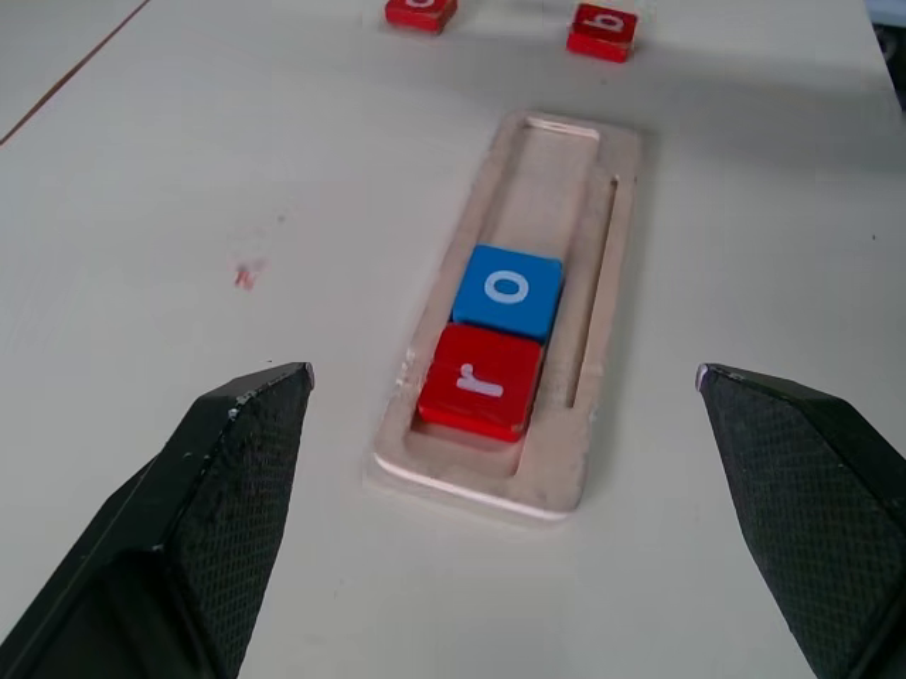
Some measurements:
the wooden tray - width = 0.058 m
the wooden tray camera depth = 0.212 m
